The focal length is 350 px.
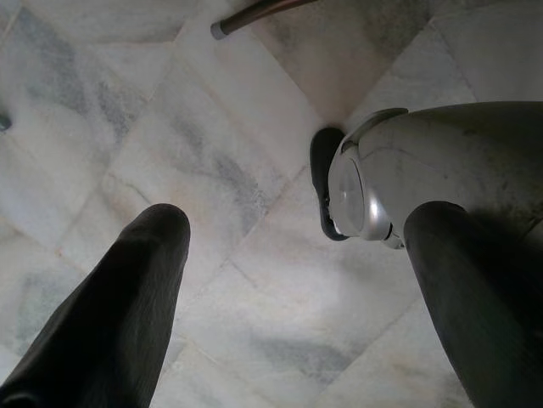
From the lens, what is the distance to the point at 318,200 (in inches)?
24.07

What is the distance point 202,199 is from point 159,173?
91 mm

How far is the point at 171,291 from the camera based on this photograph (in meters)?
0.09

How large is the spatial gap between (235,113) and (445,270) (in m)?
0.55

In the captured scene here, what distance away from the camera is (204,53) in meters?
0.58

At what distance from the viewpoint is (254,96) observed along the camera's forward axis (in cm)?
58.7

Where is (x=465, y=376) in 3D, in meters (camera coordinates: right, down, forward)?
(0.041, 0.038, 0.074)

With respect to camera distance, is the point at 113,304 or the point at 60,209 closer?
the point at 113,304

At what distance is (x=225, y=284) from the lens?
0.66m

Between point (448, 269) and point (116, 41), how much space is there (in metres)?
0.66

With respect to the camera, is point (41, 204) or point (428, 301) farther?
point (41, 204)

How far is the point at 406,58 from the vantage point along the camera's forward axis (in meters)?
0.56

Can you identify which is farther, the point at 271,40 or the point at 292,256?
the point at 292,256

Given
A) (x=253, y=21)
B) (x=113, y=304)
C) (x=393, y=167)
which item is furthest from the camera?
(x=253, y=21)

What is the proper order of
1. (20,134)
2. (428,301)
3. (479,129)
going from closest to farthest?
1. (428,301)
2. (479,129)
3. (20,134)

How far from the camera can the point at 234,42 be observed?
22.47 inches

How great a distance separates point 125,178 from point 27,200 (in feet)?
0.67

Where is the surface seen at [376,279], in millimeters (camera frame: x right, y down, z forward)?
(189, 143, 641)

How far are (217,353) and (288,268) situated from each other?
233 mm

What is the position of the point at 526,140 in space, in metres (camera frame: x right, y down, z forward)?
(0.077, -0.019, 0.105)

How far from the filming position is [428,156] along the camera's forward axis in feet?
0.49

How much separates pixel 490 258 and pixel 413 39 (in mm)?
592

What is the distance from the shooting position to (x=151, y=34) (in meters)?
0.58
